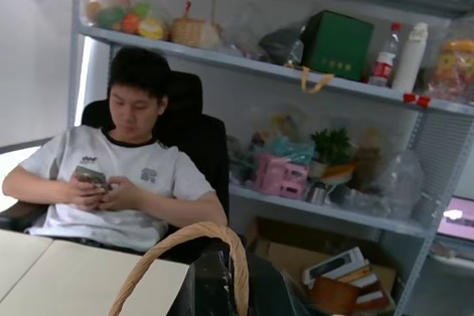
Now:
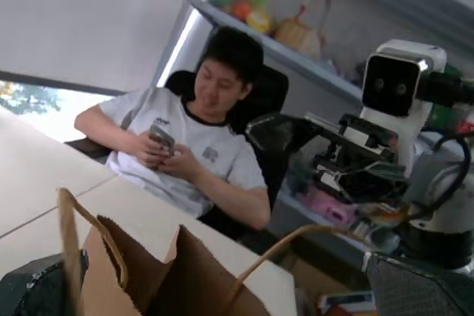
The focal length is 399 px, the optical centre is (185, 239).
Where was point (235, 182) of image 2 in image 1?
[182, 195]
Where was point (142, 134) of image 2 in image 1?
[71, 179]
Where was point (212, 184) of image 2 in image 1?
[160, 205]
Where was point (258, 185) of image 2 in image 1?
[205, 191]
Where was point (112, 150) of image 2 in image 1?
[48, 205]
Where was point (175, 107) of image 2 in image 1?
[98, 140]
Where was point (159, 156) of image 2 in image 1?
[96, 195]
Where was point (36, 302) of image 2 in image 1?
on the gripper
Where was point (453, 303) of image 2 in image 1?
on the gripper
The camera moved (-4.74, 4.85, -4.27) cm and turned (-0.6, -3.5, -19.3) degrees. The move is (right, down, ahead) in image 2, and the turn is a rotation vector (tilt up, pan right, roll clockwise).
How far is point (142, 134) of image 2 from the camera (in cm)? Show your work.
Match in image 1: (71, 179)
Lens distortion: small
Without the rotation = (71, 179) rotated by (0.6, 3.5, 19.3) degrees = (123, 146)
Disparity in x = 123 − 142 = -19 px
Pixels from centre = 123 − 185 = -62 px
Depth = (focal length × move right − pixels from centre × move ahead) / disparity = (399 × (-4.74) − (-62) × (-4.27)) / (-19) = (-1891.26 − 264.74) / (-19) = -2156 / (-19) = 113.5 cm
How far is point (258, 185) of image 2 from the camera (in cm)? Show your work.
Match in image 1: (205, 191)
Lens distortion: small
Without the rotation = (205, 191) rotated by (0.6, 3.5, 19.3) degrees = (245, 200)
Disparity in y = 200 − 185 = 15 px
Pixels from centre = 200 − 239 = -39 px
Depth = (focal length × move down − pixels from centre × move ahead) / disparity = (399 × 4.85 − (-39) × (-4.27)) / 15 = (1935.15 − 166.53) / 15 = 1768.62 / 15 = 117.9 cm
